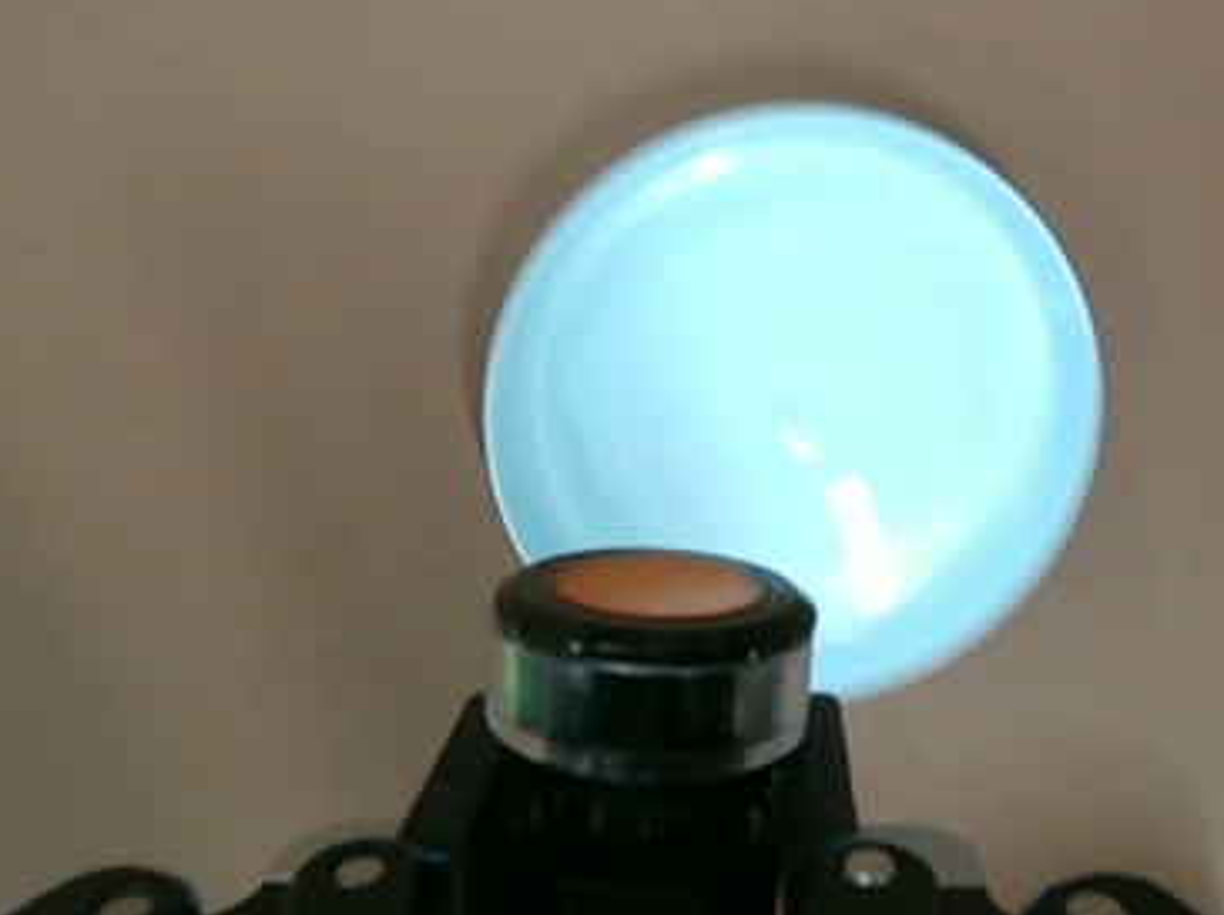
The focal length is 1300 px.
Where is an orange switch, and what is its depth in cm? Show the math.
Pixel: (645, 692)
Endpoints: (499, 659), (811, 673)
Span in pixels = √((811 - 499)² + (673 - 659)²) = 312 px
Actual span ≈ 3.4 cm
Depth = focal length × actual span / span in pixels = 1300 × 3.4 / 312 = 14.2 cm
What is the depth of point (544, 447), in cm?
39.2
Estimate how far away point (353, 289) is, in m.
0.38
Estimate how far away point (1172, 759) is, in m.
0.46
